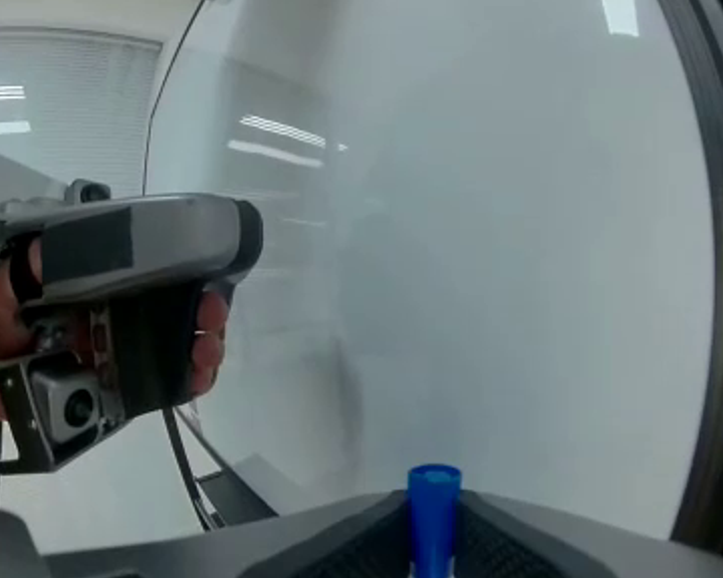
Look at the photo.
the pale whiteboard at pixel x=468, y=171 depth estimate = 10.5 centimetres
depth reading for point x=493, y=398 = 9.9 centimetres
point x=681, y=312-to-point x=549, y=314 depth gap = 3.0 centimetres
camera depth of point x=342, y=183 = 16.0 centimetres
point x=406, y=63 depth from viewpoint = 12.7 centimetres
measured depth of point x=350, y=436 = 16.7 centimetres
